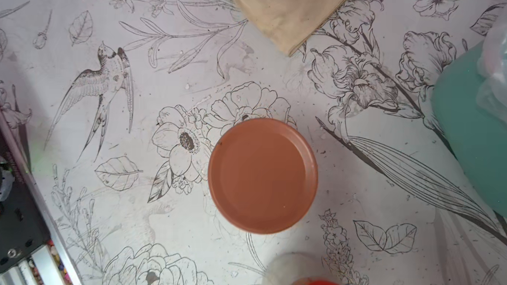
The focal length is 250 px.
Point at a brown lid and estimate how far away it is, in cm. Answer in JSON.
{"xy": [262, 178], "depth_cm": 18.5}
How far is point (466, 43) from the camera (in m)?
0.297
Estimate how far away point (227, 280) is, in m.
0.281
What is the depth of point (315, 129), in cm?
29.6
